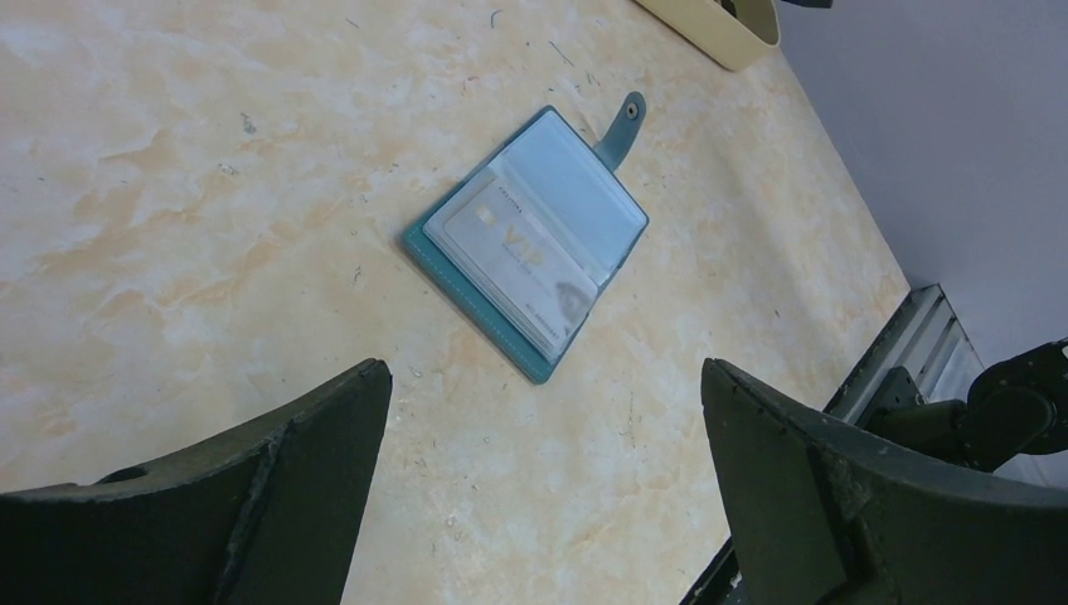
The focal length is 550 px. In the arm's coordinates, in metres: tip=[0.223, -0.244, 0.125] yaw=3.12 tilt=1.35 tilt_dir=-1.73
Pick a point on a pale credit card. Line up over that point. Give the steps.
Pale credit card: at (495, 230)
Going straight down, the gripper lands at: (403, 442)
Error right in the image ≈ 0.032 m
Error up in the image ≈ 0.111 m
Image right, in the arm's axes = (cos(yaw), sin(yaw)) = (cos(3.12), sin(3.12)) = (-1.000, 0.022)
Image up, in the arm's axes = (-sin(yaw), cos(yaw)) = (-0.022, -1.000)
Move = error right × image right + error up × image up = 0.032 × (-1.000, 0.022) + 0.111 × (-0.022, -1.000) = (-0.034, -0.110) m
New position = tip + move = (0.223, -0.244) + (-0.034, -0.110) = (0.189, -0.354) m
Length of the move = √((-0.034)² + (-0.110)²) = 0.115 m
Lined up before moving (within 0.02 m)? 0.115 ≥ 0.02, so no
